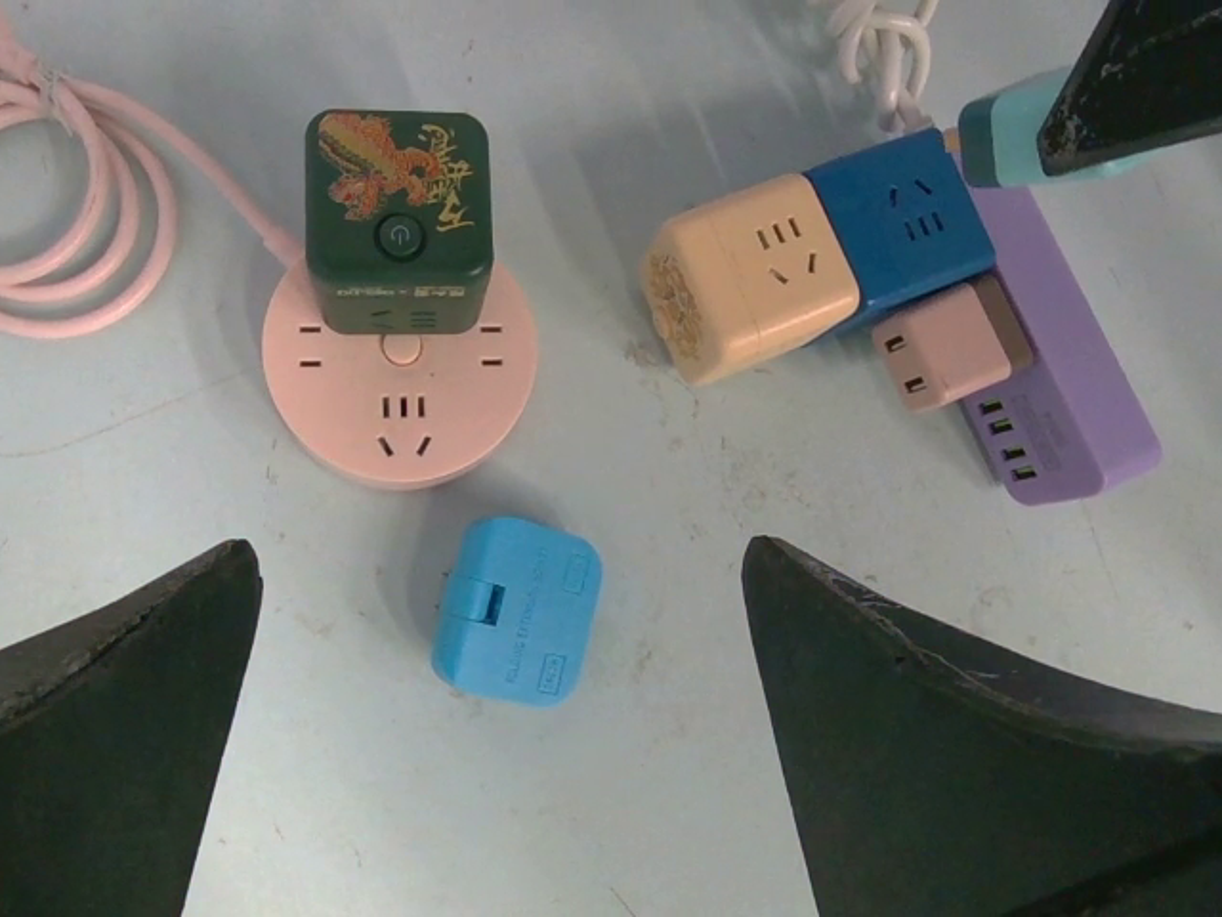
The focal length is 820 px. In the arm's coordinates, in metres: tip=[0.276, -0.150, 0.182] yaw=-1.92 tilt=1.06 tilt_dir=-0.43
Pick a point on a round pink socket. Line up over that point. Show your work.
Round pink socket: at (403, 407)
Where the gripper would land: (447, 581)
Gap right in the picture ≈ -0.018 m
Gap up in the picture ≈ 0.063 m
Picture right, in the arm's axes = (cos(yaw), sin(yaw)) = (cos(-1.92), sin(-1.92)) = (-0.342, -0.940)
Picture up, in the arm's axes = (-sin(yaw), cos(yaw)) = (0.940, -0.342)
Move = gap right × picture right + gap up × picture up = -0.018 × (-0.342, -0.940) + 0.063 × (0.940, -0.342) = (0.065, -0.005) m
New position = tip + move = (0.276, -0.150) + (0.065, -0.005) = (0.341, -0.155) m
Length of the move = √(0.065² + (-0.005)²) = 0.065 m
Lined up to begin with (within 0.02 m)? 0.065 ≥ 0.02, so no
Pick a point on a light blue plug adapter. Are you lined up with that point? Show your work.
Light blue plug adapter: at (516, 610)
Where the gripper would land: (447, 581)
Gap right in the picture ≈ 0.024 m
Gap up in the picture ≈ -0.010 m
Picture right, in the arm's axes = (cos(yaw), sin(yaw)) = (cos(-1.92), sin(-1.92)) = (-0.342, -0.940)
Picture up, in the arm's axes = (-sin(yaw), cos(yaw)) = (0.940, -0.342)
Move = gap right × picture right + gap up × picture up = 0.024 × (-0.342, -0.940) + (-0.010) × (0.940, -0.342) = (-0.018, -0.019) m
New position = tip + move = (0.276, -0.150) + (-0.018, -0.019) = (0.258, -0.169) m
Length of the move = √((-0.018)² + (-0.019)²) = 0.026 m
Lined up (within 0.02 m)? 0.026 ≥ 0.02, so no
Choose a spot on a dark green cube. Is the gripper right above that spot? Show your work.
Dark green cube: at (400, 218)
Where the gripper would land: (447, 581)
Gap right in the picture ≈ -0.020 m
Gap up in the picture ≈ 0.105 m
Picture right, in the arm's axes = (cos(yaw), sin(yaw)) = (cos(-1.92), sin(-1.92)) = (-0.342, -0.940)
Picture up, in the arm's axes = (-sin(yaw), cos(yaw)) = (0.940, -0.342)
Move = gap right × picture right + gap up × picture up = -0.020 × (-0.342, -0.940) + 0.105 × (0.940, -0.342) = (0.106, -0.017) m
New position = tip + move = (0.276, -0.150) + (0.106, -0.017) = (0.382, -0.167) m
Length of the move = √(0.106² + (-0.017)²) = 0.107 m
Lined up (within 0.02 m)? 0.107 ≥ 0.02, so no
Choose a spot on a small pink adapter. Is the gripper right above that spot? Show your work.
Small pink adapter: at (944, 348)
Where the gripper would land: (447, 581)
Gap right in the picture ≈ 0.186 m
Gap up in the picture ≈ 0.086 m
Picture right, in the arm's axes = (cos(yaw), sin(yaw)) = (cos(-1.92), sin(-1.92)) = (-0.342, -0.940)
Picture up, in the arm's axes = (-sin(yaw), cos(yaw)) = (0.940, -0.342)
Move = gap right × picture right + gap up × picture up = 0.186 × (-0.342, -0.940) + 0.086 × (0.940, -0.342) = (0.017, -0.204) m
New position = tip + move = (0.276, -0.150) + (0.017, -0.204) = (0.293, -0.354) m
Length of the move = √(0.017² + (-0.204)²) = 0.205 m
Lined up (within 0.02 m)? 0.205 ≥ 0.02, so no
